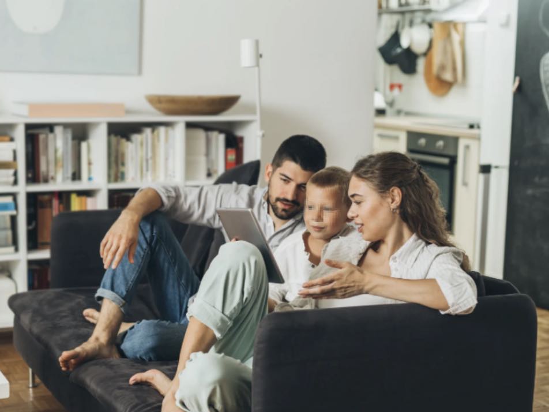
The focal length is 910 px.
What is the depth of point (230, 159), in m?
4.297
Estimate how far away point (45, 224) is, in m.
4.027
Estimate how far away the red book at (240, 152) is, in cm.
433.2
